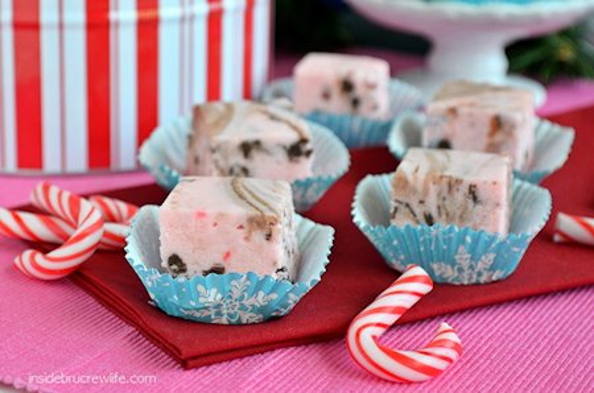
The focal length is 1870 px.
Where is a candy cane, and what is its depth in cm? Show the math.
Position in the image: (386, 319)
Edge pixels: (384, 290), (417, 381)
Apparent span = sqrt((417 - 384)^2 + (381 - 290)^2) = 97 px
Physical span: about 2.0 cm
Distance from the camera = focal length * physical span / apparent span = 1870 * 2.0 / 97 = 38.6 cm
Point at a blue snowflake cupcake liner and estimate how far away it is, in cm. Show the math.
Position in the image: (305, 190)
Edge pixels: (139, 153), (347, 169)
Apparent span = sqrt((347 - 139)^2 + (169 - 153)^2) = 209 px
Physical span: about 5.4 cm
Distance from the camera = focal length * physical span / apparent span = 1870 * 5.4 / 209 = 48.3 cm
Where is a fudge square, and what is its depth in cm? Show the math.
Position in the image: (229, 227)
Edge pixels: (160, 224), (295, 231)
Apparent span = sqrt((295 - 160)^2 + (231 - 224)^2) = 135 px
Physical span: about 2.9 cm
Distance from the camera = focal length * physical span / apparent span = 1870 * 2.9 / 135 = 40.2 cm
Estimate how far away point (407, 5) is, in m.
0.55
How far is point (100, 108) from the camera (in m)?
0.49
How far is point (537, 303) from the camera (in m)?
0.42
